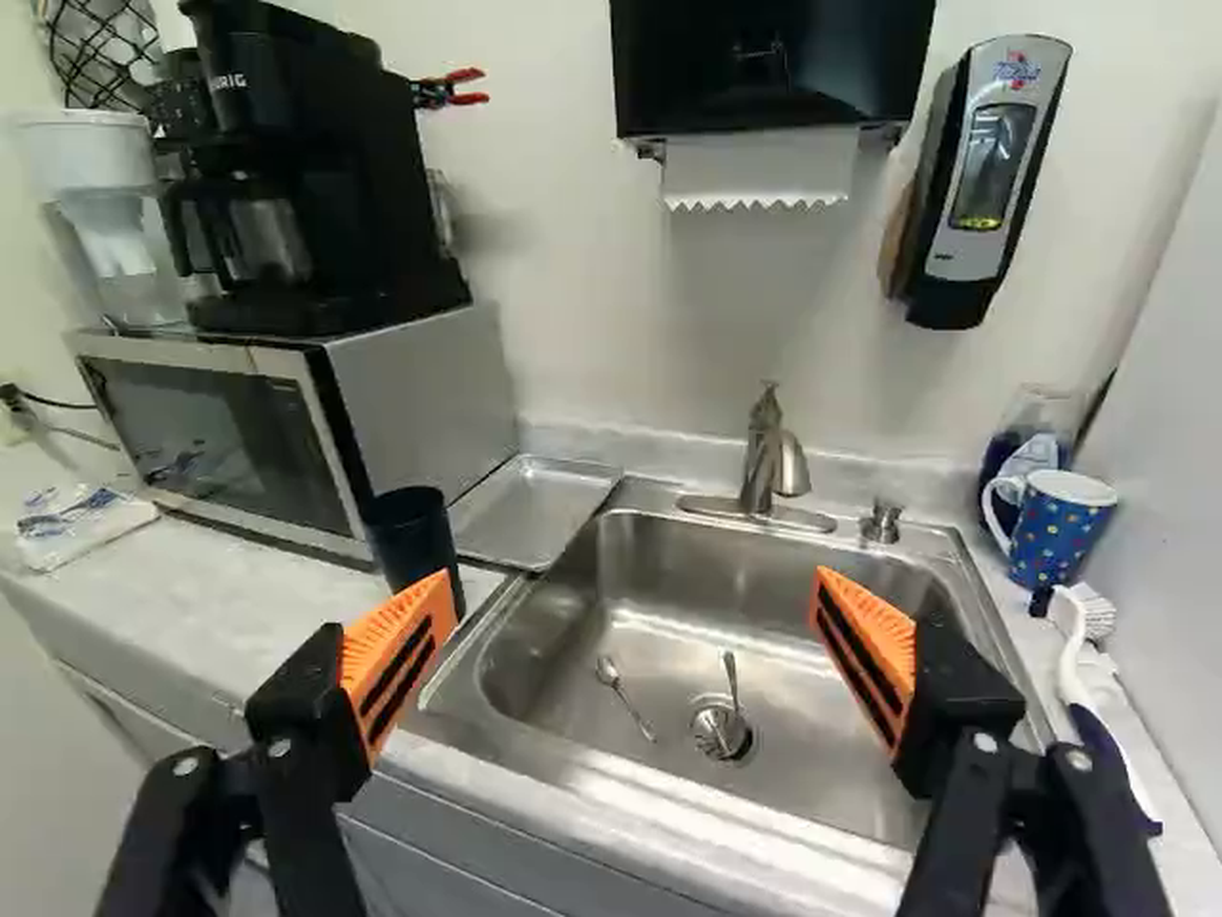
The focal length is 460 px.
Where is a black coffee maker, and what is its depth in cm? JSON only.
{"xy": [298, 211], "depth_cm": 58.4}
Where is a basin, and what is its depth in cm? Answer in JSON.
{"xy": [659, 587], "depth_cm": 79.4}
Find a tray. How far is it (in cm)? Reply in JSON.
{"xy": [516, 520], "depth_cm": 74.8}
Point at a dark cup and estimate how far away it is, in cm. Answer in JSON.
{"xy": [422, 533], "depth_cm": 48.4}
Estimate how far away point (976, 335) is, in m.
0.656
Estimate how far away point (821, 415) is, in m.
0.785
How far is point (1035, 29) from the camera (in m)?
0.483
